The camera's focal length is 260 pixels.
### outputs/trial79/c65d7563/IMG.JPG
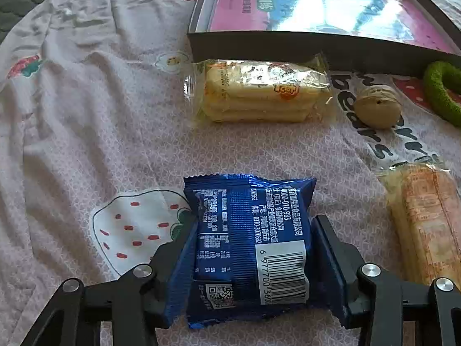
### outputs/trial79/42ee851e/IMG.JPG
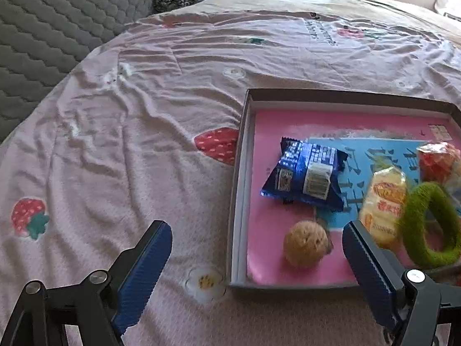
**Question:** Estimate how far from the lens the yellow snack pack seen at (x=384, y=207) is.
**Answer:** approx. 18.7 centimeters

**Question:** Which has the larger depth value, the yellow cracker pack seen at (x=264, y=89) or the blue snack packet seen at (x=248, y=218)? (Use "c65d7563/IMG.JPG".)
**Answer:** the yellow cracker pack

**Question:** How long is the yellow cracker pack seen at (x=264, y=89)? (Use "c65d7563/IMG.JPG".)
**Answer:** approx. 9.0 centimeters

